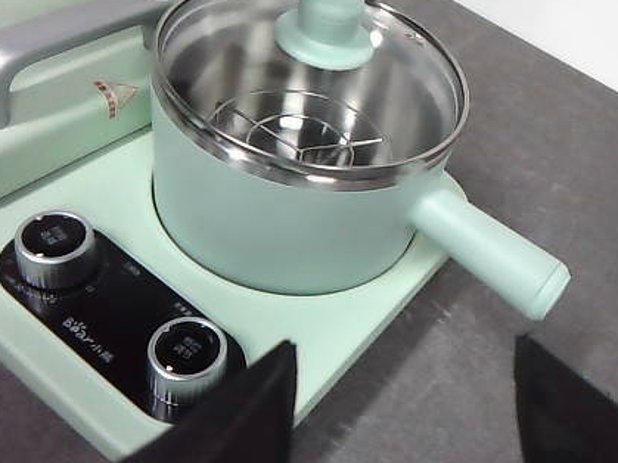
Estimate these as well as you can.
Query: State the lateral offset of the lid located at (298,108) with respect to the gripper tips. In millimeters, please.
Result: Probably 62 millimeters left.
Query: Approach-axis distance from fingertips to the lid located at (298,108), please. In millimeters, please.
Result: The lid located at (298,108) is 275 millimeters ahead.
